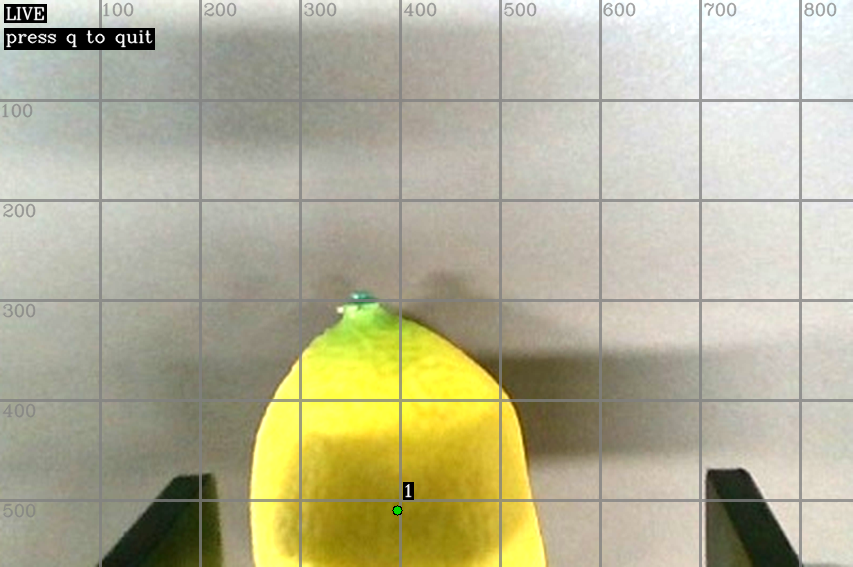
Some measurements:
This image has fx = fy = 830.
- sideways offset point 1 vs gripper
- Roughly 0.5 inches to the left.
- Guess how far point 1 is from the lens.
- Looks like 6.1 inches.
